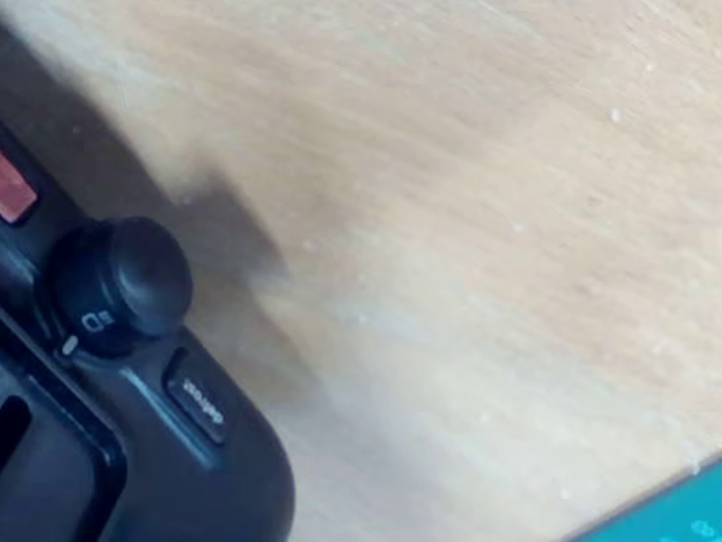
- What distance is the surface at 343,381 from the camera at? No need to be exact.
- ~14 in
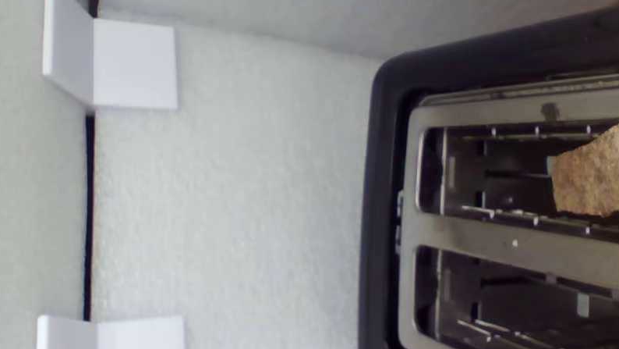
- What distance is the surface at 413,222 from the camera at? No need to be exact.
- ~14 in
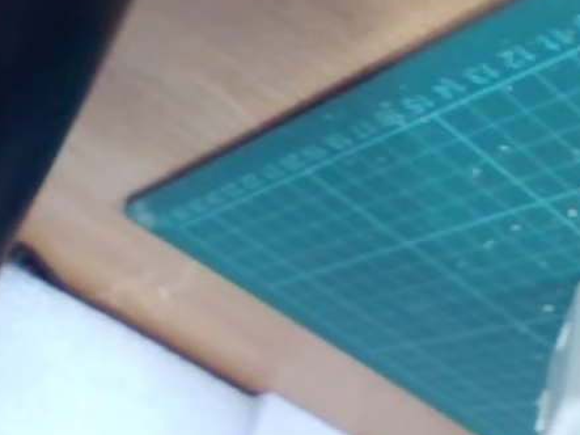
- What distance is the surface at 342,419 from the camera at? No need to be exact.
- ~25 in
